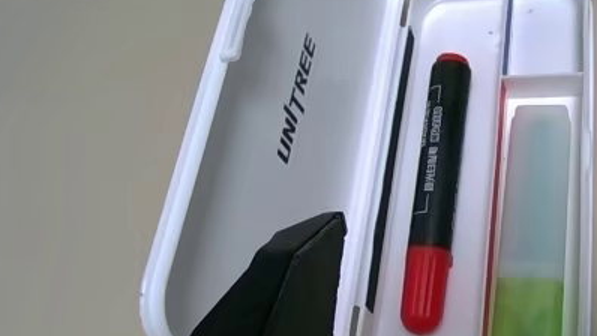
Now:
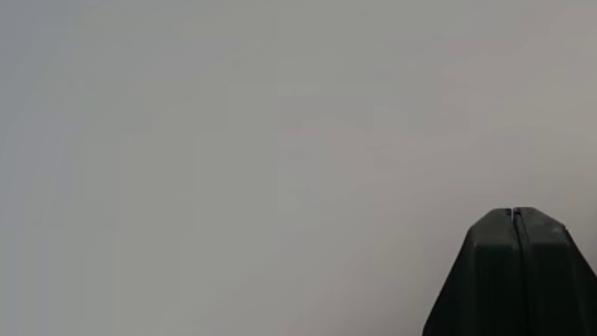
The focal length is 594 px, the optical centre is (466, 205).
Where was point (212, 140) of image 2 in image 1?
out of view
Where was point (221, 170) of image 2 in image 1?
out of view
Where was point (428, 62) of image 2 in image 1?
[96, 221]
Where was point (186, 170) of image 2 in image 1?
out of view
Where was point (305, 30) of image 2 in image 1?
out of view
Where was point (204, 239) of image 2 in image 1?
out of view
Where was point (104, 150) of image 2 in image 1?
out of view
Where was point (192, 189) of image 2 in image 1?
out of view
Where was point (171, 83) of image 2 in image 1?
out of view
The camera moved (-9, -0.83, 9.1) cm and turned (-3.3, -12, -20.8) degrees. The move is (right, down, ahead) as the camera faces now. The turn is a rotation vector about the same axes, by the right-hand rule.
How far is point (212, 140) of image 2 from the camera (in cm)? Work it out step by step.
Same point in image 1: out of view, so can't triangulate
Depth by eye ~ 22.6 cm
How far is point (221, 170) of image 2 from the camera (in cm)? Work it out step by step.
Same point in image 1: out of view, so can't triangulate
Depth by eye ~ 21.9 cm
